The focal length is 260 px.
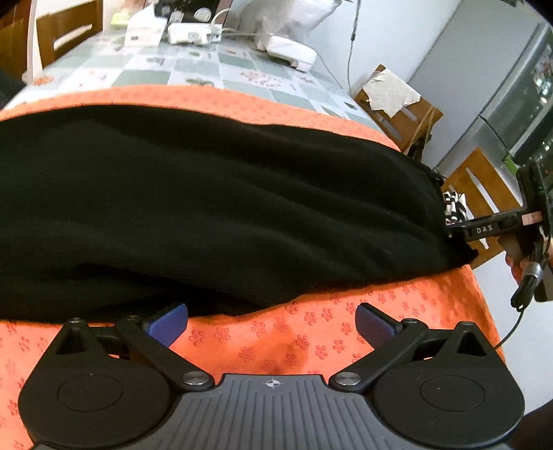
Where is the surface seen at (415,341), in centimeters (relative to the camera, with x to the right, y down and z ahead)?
(4.8, 3.4, 7.2)

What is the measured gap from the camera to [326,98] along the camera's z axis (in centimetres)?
56.2

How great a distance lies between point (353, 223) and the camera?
9.73 inches

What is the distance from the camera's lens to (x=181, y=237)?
0.167 metres

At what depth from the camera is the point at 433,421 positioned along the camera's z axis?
0.037m

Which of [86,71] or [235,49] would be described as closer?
[86,71]

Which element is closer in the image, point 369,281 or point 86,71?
point 369,281

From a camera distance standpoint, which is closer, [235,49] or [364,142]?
[364,142]

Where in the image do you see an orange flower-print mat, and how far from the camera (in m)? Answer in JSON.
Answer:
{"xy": [311, 332], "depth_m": 0.193}

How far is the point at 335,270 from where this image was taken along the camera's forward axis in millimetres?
206

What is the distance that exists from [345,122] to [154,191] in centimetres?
43.1

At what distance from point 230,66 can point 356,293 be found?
1.759 feet

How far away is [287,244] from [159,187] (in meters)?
0.109

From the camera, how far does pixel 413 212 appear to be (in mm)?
281

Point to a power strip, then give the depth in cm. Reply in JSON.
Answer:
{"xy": [194, 33], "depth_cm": 48.7}

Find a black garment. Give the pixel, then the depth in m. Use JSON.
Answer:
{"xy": [214, 193], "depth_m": 0.202}

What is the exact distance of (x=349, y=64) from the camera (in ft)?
3.315

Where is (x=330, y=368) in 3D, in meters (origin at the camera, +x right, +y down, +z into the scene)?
(0.045, 0.099, 0.181)

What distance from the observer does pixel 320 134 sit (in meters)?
0.291

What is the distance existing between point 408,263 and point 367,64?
4.073 ft
